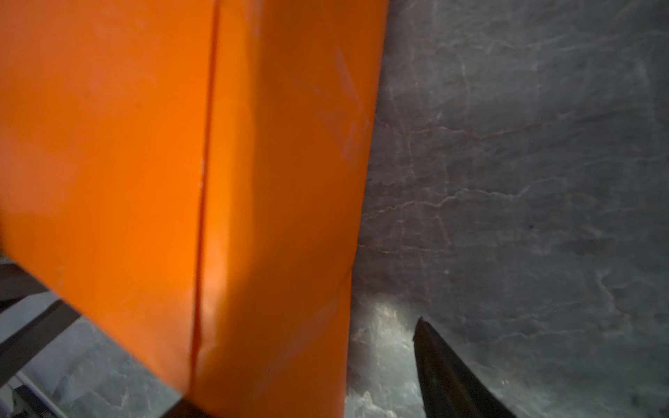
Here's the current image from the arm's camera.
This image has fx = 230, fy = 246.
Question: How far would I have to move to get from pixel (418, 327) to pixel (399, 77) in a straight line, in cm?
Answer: 9.8 cm

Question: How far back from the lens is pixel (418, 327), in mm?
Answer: 91 mm

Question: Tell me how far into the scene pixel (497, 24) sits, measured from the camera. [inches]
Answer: 3.5 in

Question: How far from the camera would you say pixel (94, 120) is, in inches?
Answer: 2.6 in

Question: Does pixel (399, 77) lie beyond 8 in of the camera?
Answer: nope

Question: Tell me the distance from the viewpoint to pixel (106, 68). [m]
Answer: 0.060 m

